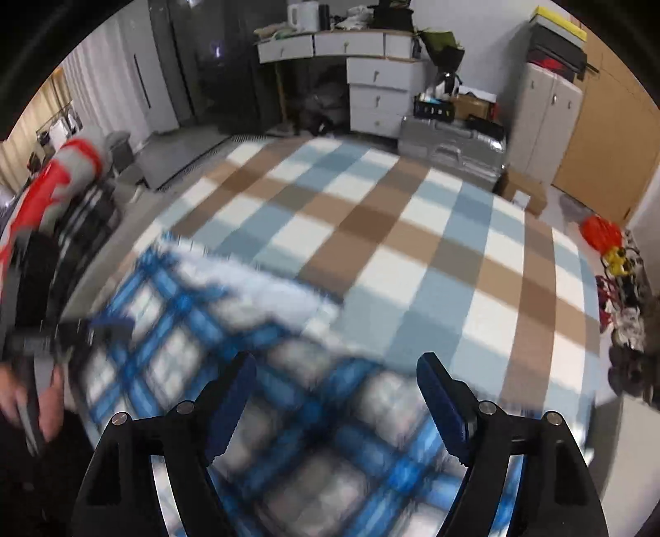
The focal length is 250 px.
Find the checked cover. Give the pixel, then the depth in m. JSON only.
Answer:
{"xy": [413, 232], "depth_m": 0.313}

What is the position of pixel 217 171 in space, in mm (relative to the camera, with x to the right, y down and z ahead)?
(-223, -211, 405)

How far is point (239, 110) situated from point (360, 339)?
1813mm

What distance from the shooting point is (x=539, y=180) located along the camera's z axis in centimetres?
84.3

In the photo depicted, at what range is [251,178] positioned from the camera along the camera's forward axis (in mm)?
398

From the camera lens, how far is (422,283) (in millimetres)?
268

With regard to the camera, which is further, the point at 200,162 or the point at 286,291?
the point at 200,162

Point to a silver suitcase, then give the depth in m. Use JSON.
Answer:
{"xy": [449, 144], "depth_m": 0.839}

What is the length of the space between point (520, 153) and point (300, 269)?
3.869ft

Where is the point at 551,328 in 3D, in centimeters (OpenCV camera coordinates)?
(26.2, 5.4, 22.4)

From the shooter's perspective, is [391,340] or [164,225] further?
[164,225]

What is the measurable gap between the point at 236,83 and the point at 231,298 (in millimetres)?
1689

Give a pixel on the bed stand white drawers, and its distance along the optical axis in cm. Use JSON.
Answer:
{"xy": [380, 91], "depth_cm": 97.8}

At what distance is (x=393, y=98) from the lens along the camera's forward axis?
98.2cm

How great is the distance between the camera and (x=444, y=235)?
30.9 cm

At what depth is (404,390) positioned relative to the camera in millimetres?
187

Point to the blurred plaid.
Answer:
[288, 371]

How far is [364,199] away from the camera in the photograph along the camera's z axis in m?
0.35

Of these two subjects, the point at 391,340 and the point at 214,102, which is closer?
the point at 391,340

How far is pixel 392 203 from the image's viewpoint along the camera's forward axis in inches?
13.65

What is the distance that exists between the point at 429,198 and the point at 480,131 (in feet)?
2.46
